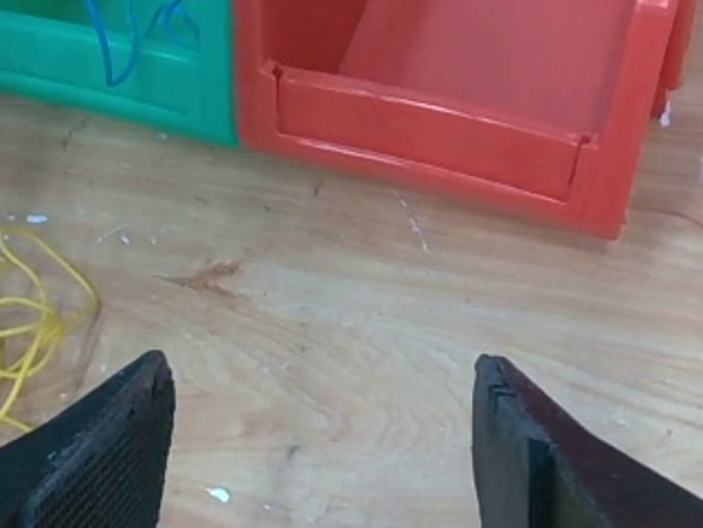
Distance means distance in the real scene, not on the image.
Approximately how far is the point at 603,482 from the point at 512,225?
20.6 centimetres

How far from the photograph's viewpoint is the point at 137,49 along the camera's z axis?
298 mm

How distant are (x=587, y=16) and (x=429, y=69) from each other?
55 millimetres

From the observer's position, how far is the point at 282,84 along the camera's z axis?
278 mm

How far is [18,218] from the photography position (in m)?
0.343

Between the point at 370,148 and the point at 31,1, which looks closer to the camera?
the point at 370,148

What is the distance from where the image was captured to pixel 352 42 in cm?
32.9

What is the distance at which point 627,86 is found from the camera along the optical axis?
0.234m

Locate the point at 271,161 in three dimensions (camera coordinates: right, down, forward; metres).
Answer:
(-0.027, -0.035, 0.325)

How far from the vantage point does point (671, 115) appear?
11.57 inches

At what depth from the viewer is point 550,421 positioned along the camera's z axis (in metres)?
0.113

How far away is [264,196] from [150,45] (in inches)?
2.43

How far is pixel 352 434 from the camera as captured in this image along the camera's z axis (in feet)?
0.930

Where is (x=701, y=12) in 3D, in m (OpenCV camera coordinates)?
(0.114, -0.082, 0.304)

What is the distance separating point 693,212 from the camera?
0.923 feet

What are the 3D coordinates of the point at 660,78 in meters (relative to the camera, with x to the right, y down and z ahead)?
(0.082, -0.050, 0.251)

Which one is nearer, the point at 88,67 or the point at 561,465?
the point at 561,465

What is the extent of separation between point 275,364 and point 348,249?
0.142 feet

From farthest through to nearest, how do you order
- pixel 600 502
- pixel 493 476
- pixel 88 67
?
1. pixel 88 67
2. pixel 493 476
3. pixel 600 502

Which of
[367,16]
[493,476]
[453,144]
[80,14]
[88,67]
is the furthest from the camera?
[80,14]

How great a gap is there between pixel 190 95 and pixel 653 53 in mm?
139

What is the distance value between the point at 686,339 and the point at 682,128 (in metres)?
0.068

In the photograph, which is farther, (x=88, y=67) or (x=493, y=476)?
(x=88, y=67)
